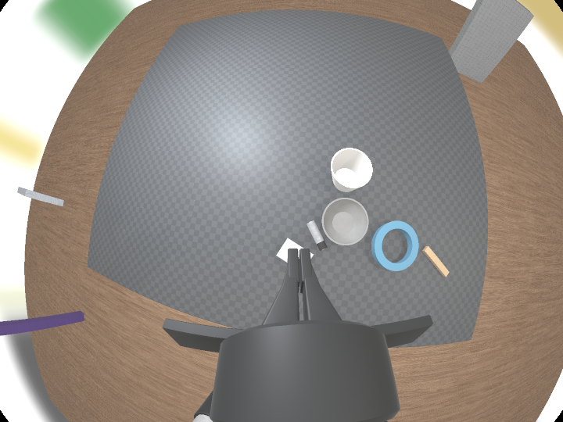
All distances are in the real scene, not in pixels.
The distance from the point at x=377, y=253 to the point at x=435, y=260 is 16.1 centimeters.
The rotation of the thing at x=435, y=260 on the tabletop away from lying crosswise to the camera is 46°.
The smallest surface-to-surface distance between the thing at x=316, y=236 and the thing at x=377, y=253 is 10.1 centimeters.
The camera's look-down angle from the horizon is 78°.
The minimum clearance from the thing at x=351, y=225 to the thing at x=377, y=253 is 2.8 centimeters.
